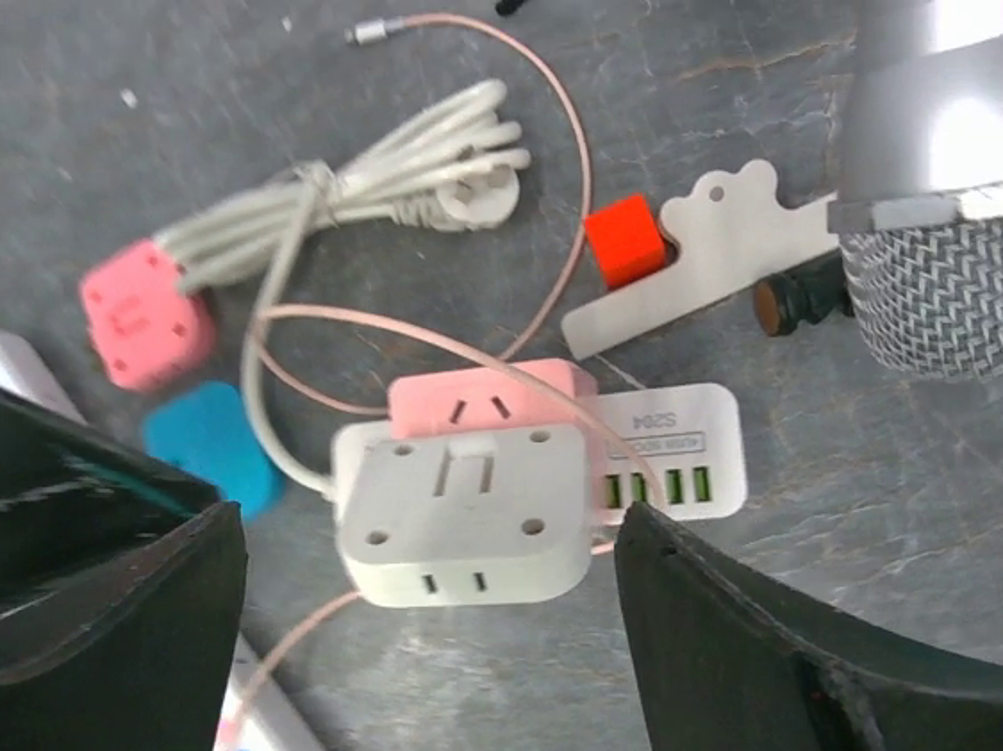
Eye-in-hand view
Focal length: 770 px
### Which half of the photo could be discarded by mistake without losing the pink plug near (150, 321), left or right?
right

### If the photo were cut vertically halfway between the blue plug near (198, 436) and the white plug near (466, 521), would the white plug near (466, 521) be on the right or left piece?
right

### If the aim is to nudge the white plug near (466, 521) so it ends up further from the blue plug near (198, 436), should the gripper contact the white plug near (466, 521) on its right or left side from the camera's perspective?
left

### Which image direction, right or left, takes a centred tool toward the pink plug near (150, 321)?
left

